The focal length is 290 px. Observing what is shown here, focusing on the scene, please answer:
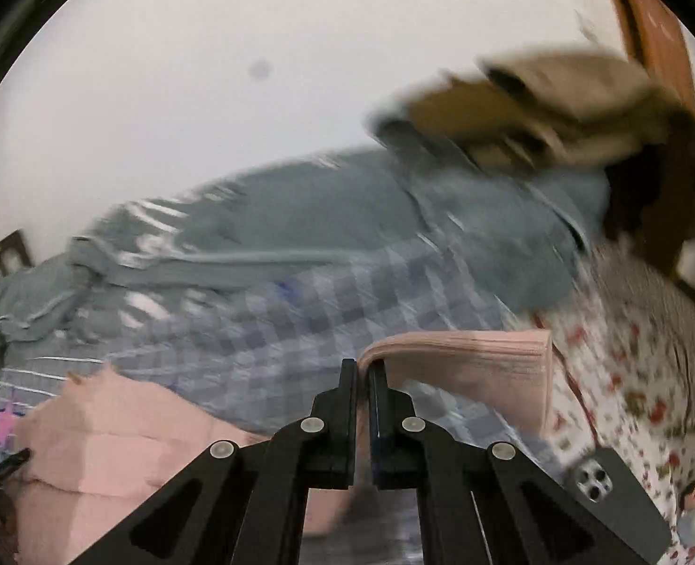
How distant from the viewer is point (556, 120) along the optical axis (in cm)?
24.5

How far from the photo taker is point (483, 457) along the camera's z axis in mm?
63

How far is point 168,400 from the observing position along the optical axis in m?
0.285

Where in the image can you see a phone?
[616, 496]

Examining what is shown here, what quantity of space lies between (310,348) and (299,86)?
606 millimetres

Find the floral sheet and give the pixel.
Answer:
[640,378]

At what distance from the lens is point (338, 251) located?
35.7cm

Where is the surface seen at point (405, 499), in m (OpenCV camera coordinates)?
(0.043, 0.168, 0.176)

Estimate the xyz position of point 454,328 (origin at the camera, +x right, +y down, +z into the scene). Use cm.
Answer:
(12.1, 5.2, 31.2)

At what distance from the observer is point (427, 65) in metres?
0.569

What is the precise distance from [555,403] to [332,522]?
241 mm

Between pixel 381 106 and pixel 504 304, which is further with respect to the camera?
pixel 381 106

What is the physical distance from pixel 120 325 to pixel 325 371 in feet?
1.142

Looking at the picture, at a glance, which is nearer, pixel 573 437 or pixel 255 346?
pixel 573 437

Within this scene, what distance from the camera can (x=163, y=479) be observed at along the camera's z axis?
0.629 feet

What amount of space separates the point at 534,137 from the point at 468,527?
14.21 inches

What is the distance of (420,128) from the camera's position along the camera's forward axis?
1.134 ft

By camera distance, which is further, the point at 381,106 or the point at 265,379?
the point at 381,106

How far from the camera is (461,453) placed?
0.066 m
